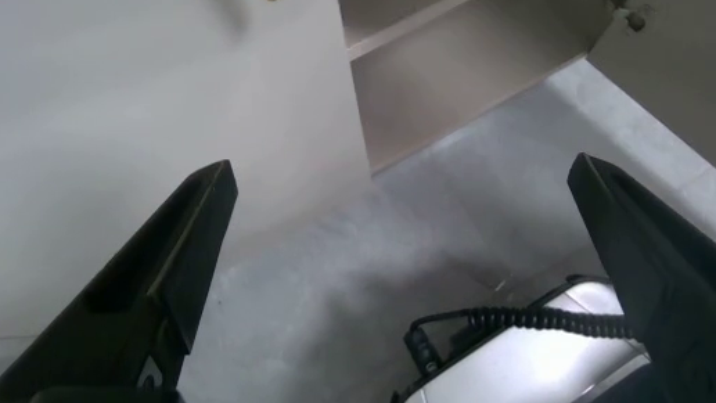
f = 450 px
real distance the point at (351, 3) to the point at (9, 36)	27.4 cm
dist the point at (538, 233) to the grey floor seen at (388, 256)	24.3 cm
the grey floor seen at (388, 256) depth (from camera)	72.0 cm
